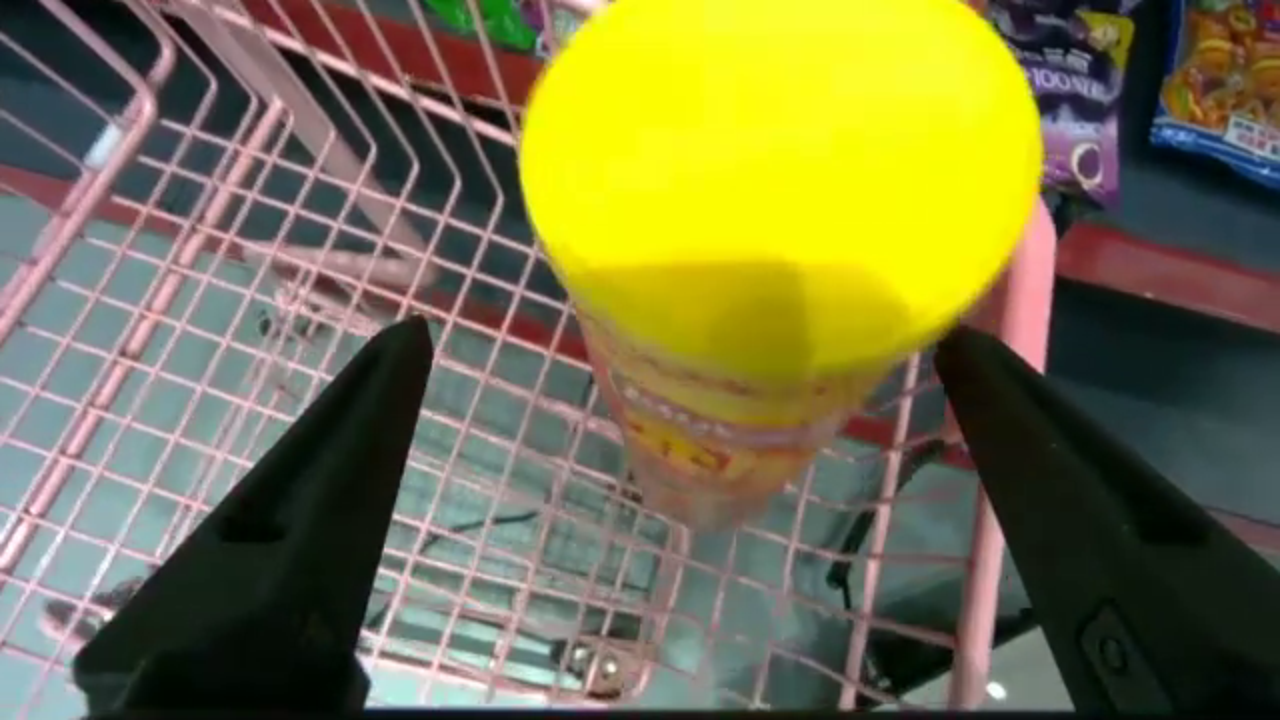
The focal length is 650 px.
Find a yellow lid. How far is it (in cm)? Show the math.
Position in the image: (781, 151)
Edge pixels: (525, 192), (1035, 192)
Span in the image = 1035 - 525 = 510 px
Physical span ≈ 6.4 cm
Depth = focal length · physical span / span in the image = 650 · 6.4 / 510 = 8.2 cm
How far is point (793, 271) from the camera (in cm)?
7.9
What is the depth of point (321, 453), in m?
0.088
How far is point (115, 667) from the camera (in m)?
0.060
